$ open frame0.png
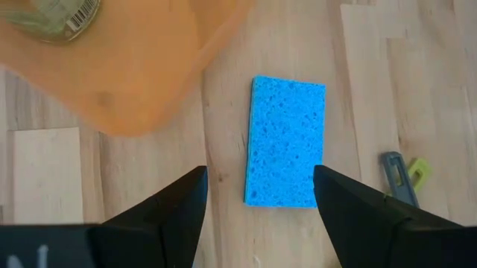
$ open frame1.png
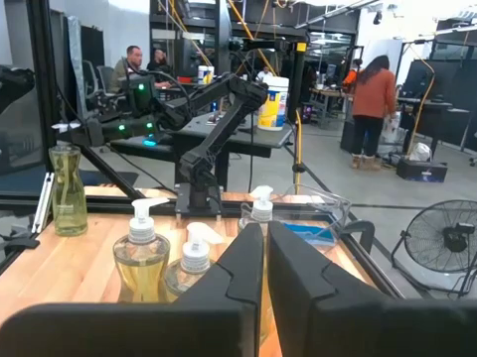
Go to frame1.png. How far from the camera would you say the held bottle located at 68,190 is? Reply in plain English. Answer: Along the camera's viewing axis, the held bottle located at 68,190 is 70.8 cm out.
